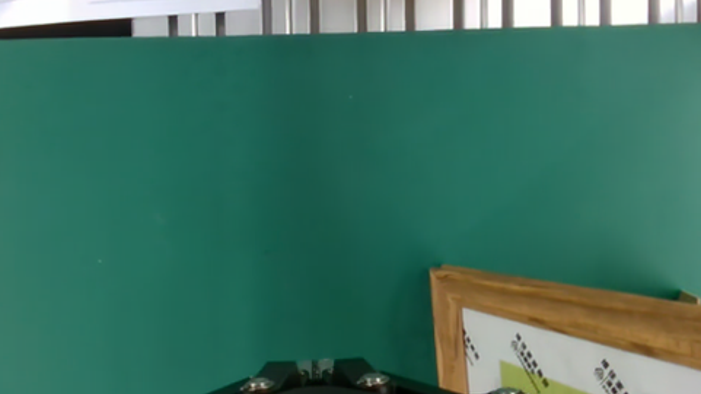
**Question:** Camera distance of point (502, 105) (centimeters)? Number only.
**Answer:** 56.0

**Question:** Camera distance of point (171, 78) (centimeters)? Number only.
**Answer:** 55.6

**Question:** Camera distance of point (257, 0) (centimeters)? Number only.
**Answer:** 55.6

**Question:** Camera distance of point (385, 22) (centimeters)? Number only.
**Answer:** 55.8

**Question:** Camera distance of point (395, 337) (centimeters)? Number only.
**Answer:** 56.4

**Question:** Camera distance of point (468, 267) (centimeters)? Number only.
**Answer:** 56.3

